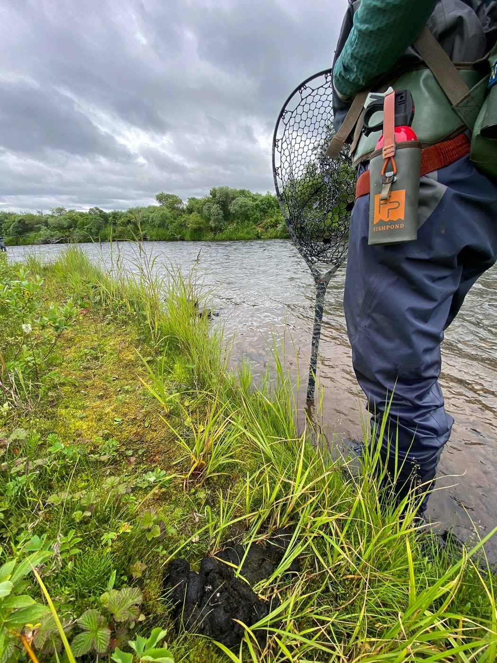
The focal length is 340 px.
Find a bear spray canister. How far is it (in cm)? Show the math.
Position in the image: (394, 182)
Endpoints: (392, 243), (394, 91)
Size in the image = √((394 - 392)² + (243 - 91)²) = 152 px
Real size ≈ 24.0 cm
Distance from the camera = focal length · real size / size in the image = 340 · 24.0 / 152 = 53.7 cm
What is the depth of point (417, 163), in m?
0.529
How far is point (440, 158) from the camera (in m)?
0.538
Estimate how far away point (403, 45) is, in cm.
52.8
